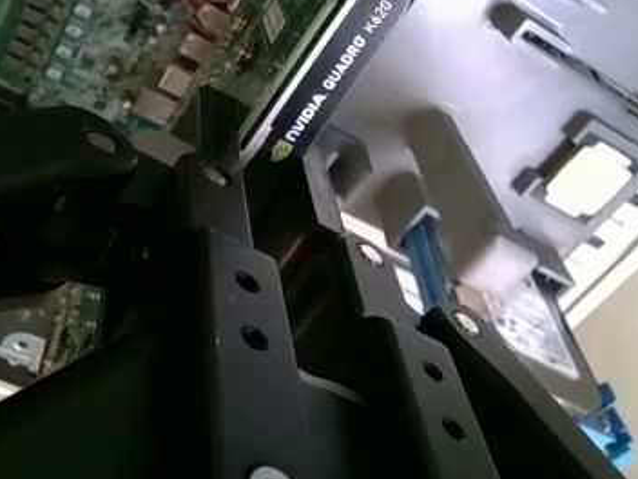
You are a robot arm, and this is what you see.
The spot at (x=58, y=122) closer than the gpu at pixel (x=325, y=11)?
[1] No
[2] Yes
2
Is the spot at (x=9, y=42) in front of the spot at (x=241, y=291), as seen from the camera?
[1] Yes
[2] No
2
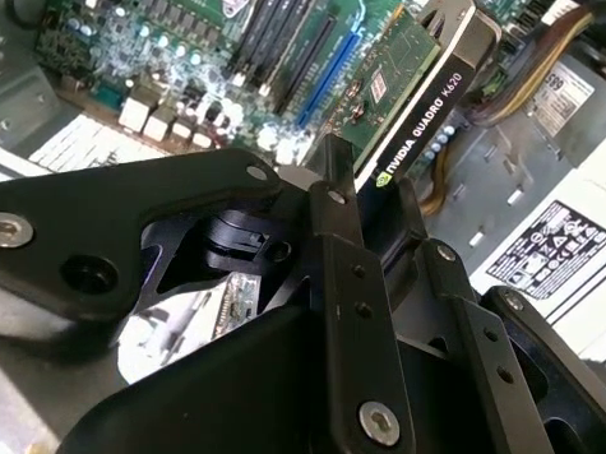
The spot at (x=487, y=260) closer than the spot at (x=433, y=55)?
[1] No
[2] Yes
1
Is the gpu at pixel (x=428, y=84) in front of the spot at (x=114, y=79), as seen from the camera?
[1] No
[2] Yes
2
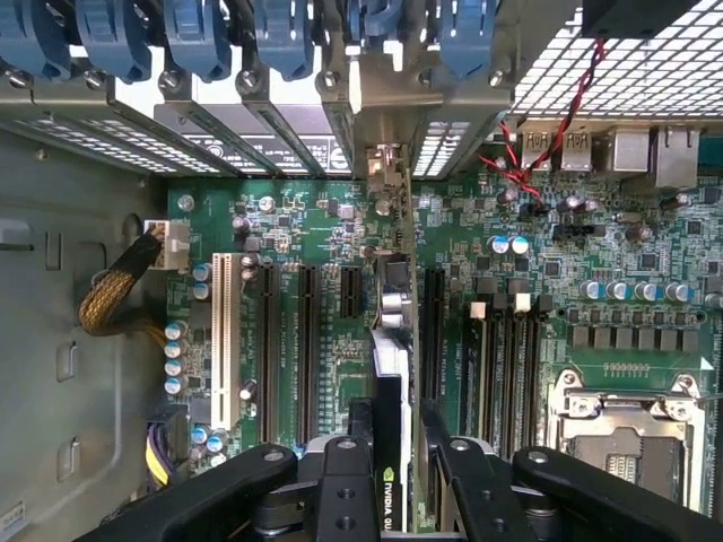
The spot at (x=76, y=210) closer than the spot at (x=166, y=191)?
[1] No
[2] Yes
2
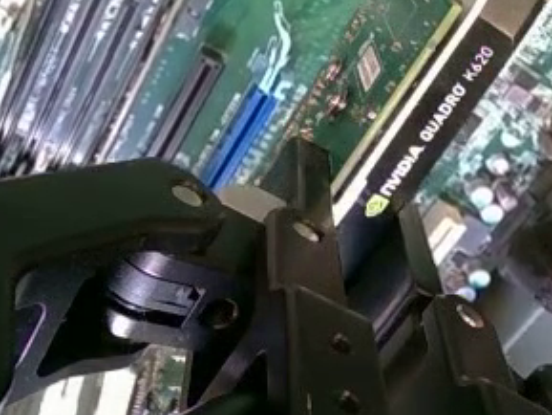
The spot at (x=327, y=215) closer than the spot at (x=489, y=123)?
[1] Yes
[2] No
1
